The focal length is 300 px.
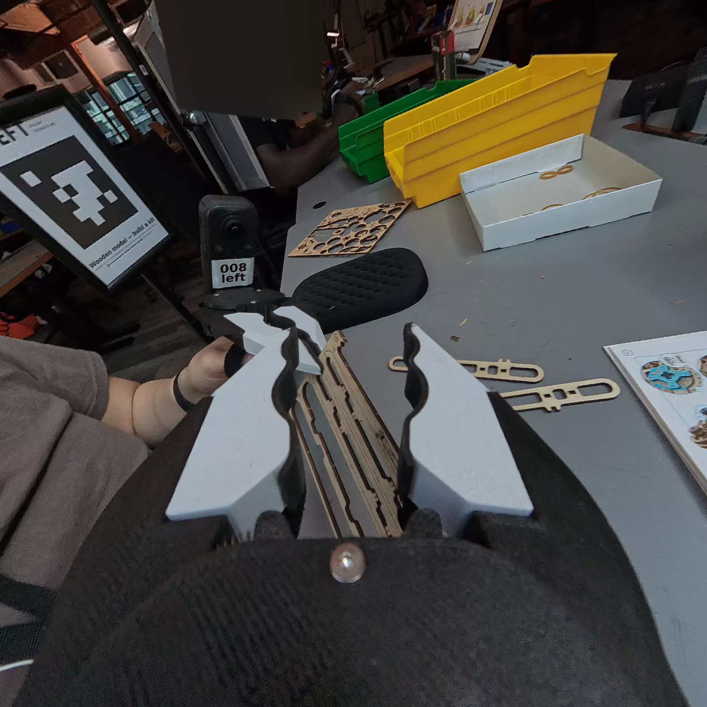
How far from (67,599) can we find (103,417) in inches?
16.20

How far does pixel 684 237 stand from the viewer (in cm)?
28.4

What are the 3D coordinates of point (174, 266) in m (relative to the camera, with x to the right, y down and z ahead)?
(-1.775, -0.861, 2.977)

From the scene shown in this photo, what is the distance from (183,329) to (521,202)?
7.567ft

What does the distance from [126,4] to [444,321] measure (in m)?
7.550

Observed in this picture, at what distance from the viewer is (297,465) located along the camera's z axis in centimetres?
7.7

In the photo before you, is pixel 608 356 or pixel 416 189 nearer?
pixel 608 356

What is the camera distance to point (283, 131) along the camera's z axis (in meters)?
1.046

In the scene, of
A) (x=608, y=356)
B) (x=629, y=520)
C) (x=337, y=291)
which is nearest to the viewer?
(x=629, y=520)

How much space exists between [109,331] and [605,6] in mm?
4102

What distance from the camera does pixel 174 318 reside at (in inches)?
92.28

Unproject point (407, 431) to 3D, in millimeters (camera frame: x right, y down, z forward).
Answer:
(14, 21, 80)

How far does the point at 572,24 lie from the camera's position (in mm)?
2249

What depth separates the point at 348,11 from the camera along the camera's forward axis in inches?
174.89

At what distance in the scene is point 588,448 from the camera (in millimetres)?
196

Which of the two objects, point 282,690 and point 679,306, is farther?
point 679,306

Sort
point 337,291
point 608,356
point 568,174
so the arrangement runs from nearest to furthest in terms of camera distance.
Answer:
point 608,356, point 337,291, point 568,174

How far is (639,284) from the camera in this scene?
26.6 centimetres

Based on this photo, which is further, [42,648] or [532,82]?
[532,82]

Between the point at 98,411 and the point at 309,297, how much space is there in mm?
290

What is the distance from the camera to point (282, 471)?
0.070m

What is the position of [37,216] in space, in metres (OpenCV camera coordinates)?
(-0.559, -0.243, 0.529)

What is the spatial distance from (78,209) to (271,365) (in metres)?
0.748
